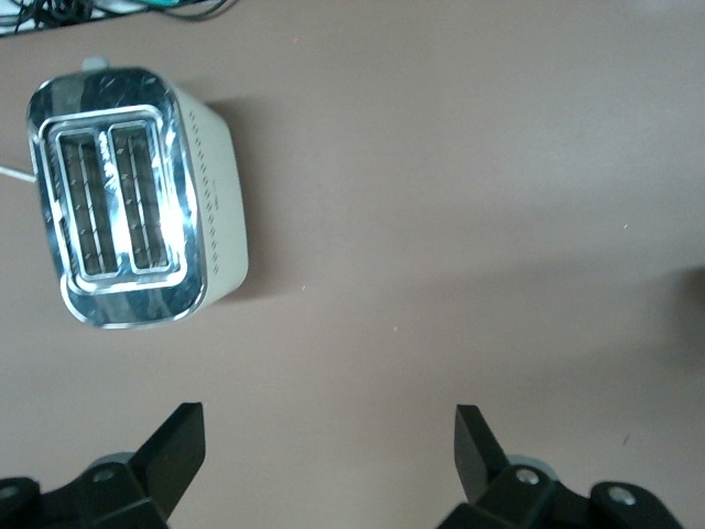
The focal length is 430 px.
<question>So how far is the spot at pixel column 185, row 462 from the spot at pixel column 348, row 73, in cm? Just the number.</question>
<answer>53.0</answer>
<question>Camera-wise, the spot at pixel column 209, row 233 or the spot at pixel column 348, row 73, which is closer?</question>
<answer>spot at pixel column 209, row 233</answer>
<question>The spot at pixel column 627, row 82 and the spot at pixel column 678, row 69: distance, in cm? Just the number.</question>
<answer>6.4</answer>
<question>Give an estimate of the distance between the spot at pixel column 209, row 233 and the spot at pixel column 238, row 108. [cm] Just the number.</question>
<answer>21.7</answer>
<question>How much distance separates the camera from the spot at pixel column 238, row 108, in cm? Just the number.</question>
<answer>56.7</answer>
